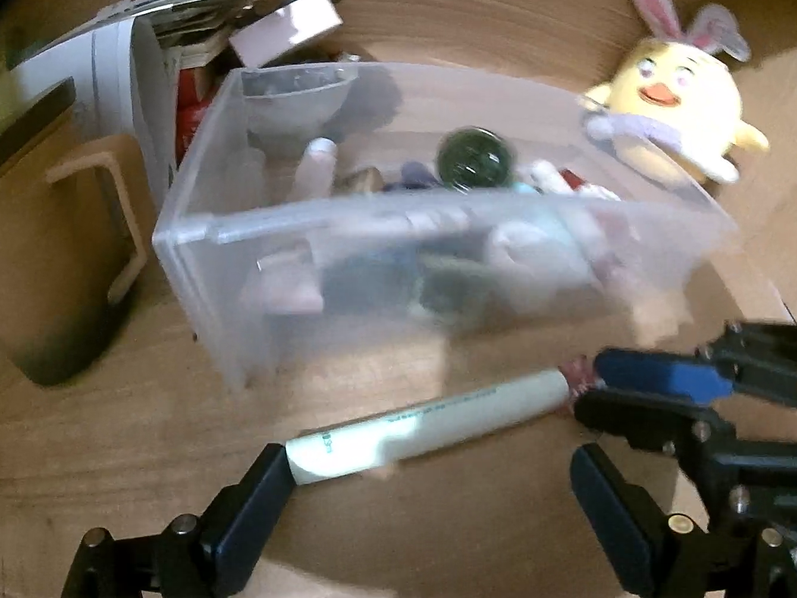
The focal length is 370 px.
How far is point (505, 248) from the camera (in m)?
0.11
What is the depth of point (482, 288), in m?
0.13
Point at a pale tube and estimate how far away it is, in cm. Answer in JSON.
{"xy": [422, 429], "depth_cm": 11.7}
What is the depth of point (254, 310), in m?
0.10
